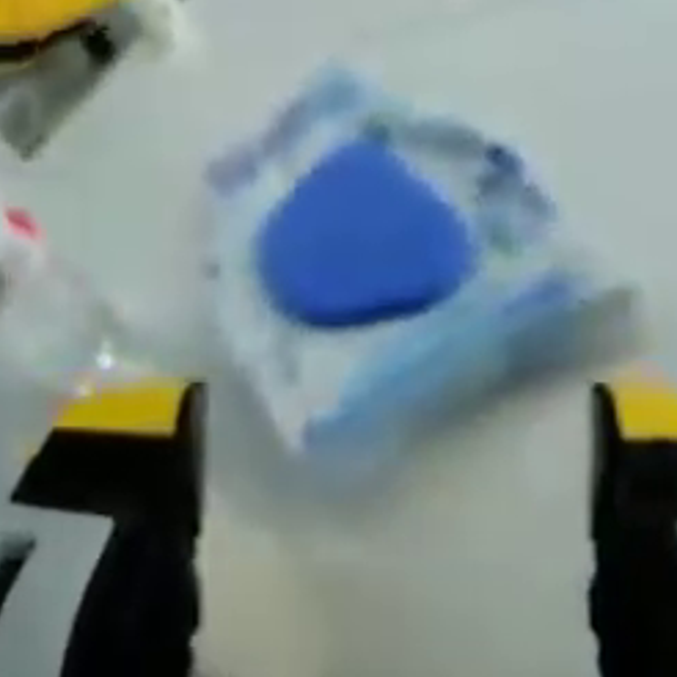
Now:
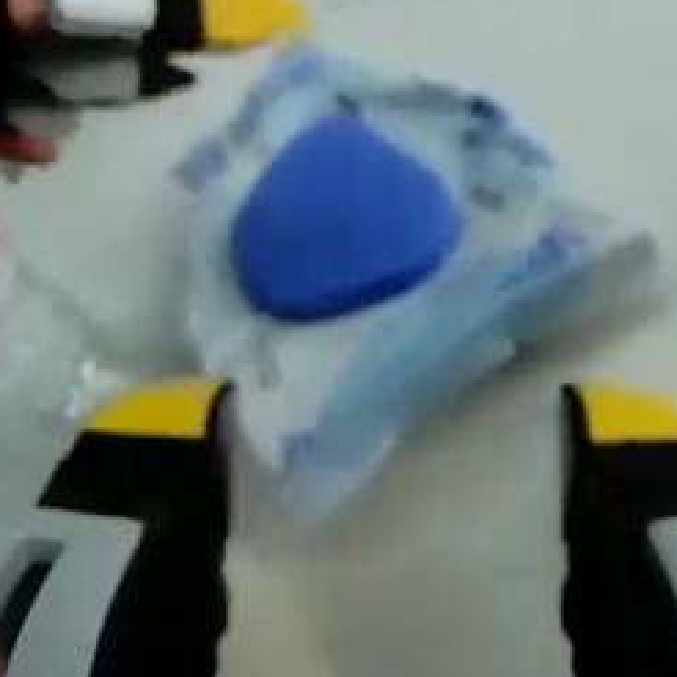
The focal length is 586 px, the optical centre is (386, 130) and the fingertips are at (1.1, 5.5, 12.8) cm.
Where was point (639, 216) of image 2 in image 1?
[630, 270]
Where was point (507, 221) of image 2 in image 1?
[514, 261]
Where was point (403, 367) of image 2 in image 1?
[411, 378]
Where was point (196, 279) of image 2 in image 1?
[225, 278]
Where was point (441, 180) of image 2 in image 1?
[460, 216]
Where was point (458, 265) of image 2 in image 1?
[467, 295]
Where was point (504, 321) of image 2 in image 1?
[504, 348]
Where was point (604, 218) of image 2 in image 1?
[599, 268]
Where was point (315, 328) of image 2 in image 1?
[334, 336]
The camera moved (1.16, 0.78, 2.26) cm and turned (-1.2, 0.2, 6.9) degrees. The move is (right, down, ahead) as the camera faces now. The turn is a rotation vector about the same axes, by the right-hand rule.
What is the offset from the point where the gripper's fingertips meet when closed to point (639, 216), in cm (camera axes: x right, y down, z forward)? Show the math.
Same point in image 1: (630, 270)
Lens distortion: too large to triangulate
Estimated depth ≈ 14.7 cm
Right of the camera ≈ 6.9 cm
Down from the camera ≈ 2.3 cm
Offset = (right, down, depth) - fingertips = (6.9, 2.3, 14.7) - (1.1, 5.5, 12.8) = (5.8, -3.2, 1.9) cm
Between the fingers? no
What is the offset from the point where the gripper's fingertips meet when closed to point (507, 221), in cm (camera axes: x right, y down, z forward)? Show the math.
Same point in image 1: (514, 261)
Lens distortion: too large to triangulate
Estimated depth ≈ 15.8 cm
Right of the camera = (x - centre x) · depth / focal length = (507 - 386) · 15.8 / 586 = 3.3 cm
Down from the camera = (y - centre y) · depth / focal length = (221 - 130) · 15.8 / 586 = 2.5 cm
Offset = (right, down, depth) - fingertips = (3.3, 2.5, 15.8) - (1.1, 5.5, 12.8) = (2.2, -3.0, 3.0) cm
Between the fingers? no
